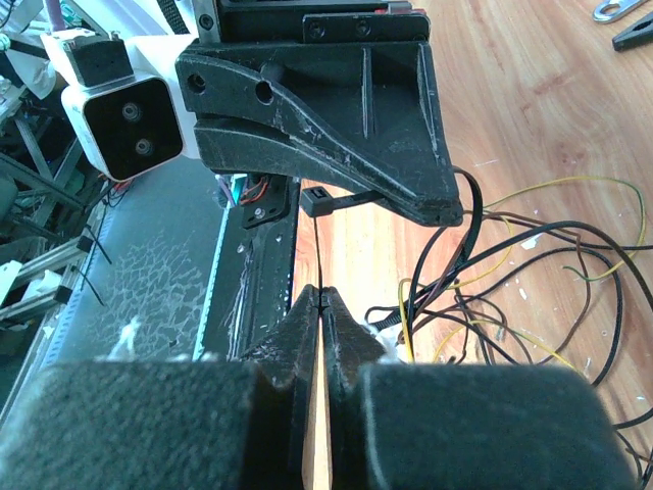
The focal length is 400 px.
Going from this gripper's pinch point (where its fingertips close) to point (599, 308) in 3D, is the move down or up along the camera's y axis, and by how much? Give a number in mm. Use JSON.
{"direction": "down", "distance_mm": 24}

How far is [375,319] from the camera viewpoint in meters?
0.35

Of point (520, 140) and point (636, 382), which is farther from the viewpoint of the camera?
point (520, 140)

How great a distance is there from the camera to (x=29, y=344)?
0.81m

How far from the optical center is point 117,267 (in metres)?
0.67

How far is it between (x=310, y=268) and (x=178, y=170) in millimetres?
433

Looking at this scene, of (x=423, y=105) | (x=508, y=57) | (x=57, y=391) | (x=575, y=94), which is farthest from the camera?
(x=508, y=57)

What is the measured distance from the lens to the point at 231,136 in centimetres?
16.4

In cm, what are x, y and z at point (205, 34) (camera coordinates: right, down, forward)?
(-4.8, -8.4, 15.8)

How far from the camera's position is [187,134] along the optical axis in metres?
0.19

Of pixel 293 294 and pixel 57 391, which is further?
pixel 293 294

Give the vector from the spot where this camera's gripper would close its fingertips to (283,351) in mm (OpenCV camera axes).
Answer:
(-2, 4, -64)

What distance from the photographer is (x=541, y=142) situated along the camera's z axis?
1.122 feet

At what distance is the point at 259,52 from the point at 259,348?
11.6cm

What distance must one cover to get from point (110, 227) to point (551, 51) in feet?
2.52

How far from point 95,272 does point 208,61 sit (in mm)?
686

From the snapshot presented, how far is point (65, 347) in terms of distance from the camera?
0.63 m

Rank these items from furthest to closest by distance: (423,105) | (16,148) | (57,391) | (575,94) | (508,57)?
1. (16,148)
2. (508,57)
3. (575,94)
4. (423,105)
5. (57,391)

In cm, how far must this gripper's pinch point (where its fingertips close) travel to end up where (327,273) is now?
25.5

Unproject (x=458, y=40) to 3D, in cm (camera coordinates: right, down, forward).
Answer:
(16.2, -24.2, 47.2)

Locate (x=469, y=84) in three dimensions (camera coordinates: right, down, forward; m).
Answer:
(0.158, -0.170, 0.425)

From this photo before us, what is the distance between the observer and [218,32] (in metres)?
0.16

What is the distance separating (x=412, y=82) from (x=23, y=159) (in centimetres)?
395.7

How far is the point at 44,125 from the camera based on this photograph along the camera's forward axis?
328.5cm

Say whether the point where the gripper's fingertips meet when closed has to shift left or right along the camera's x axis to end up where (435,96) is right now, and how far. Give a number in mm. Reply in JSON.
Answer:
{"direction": "right", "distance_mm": 46}

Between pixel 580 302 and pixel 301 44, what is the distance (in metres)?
0.24

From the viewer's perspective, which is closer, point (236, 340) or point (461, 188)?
point (461, 188)
